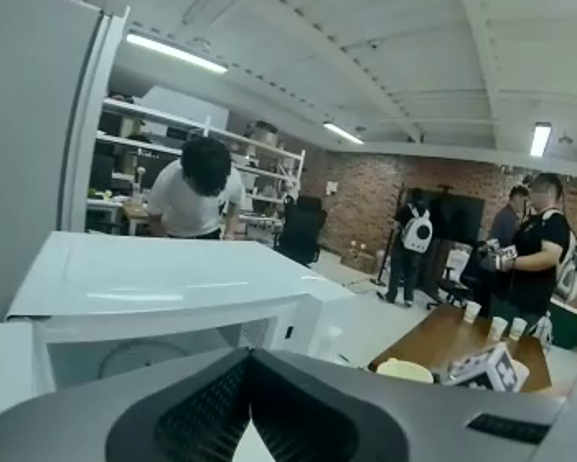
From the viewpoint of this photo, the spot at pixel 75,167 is 0.40 metres away.
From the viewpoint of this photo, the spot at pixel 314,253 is 3.20 metres away.
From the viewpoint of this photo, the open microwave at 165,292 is 0.26 metres away.
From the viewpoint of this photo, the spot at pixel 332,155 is 5.58 metres away.
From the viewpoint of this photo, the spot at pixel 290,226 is 3.20 metres away.
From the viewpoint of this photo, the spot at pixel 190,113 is 4.02 metres away.
